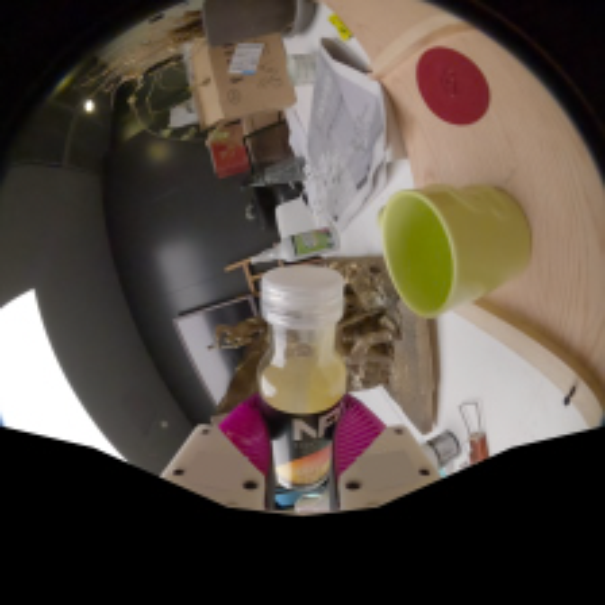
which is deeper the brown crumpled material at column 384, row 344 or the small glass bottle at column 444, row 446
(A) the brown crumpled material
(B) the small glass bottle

(A)

